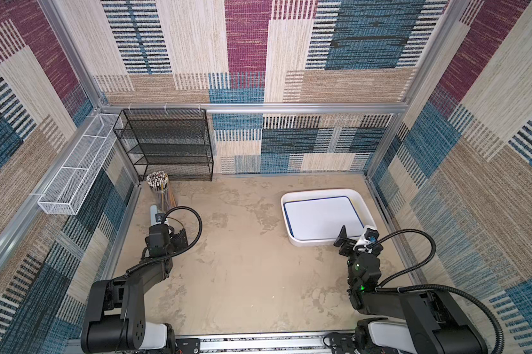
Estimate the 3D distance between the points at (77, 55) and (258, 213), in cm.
86.6
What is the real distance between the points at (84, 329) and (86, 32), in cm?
85.6
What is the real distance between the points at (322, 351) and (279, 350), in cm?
13.5
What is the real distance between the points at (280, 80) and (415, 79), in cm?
49.2
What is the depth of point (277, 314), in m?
0.813
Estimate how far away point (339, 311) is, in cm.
82.8
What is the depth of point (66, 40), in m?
0.755
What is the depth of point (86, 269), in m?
0.864
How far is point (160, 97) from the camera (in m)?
0.937
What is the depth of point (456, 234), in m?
0.762
